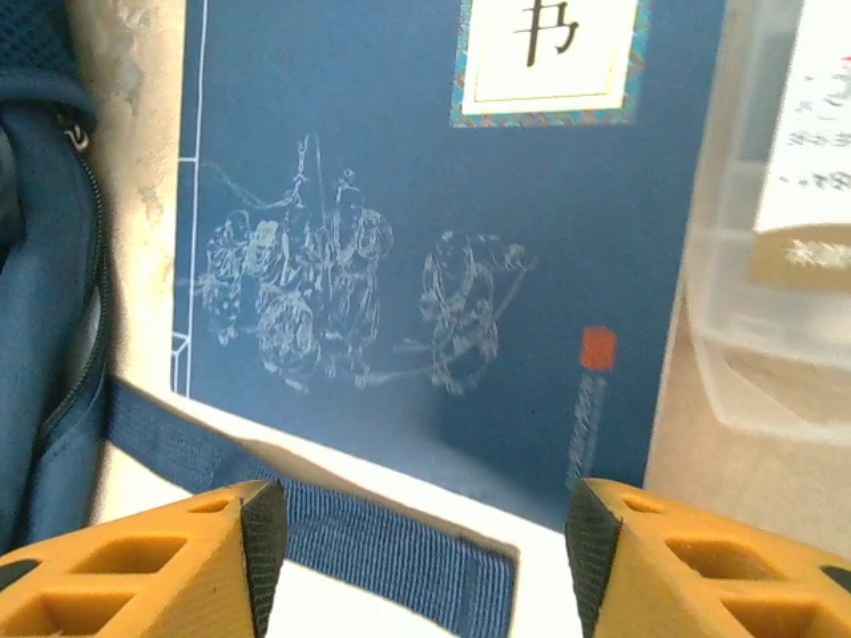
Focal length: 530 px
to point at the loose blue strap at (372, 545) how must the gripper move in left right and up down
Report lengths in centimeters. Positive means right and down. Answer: (-1.3, 3.8)
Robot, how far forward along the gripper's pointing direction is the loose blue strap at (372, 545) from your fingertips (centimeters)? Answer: 2.3
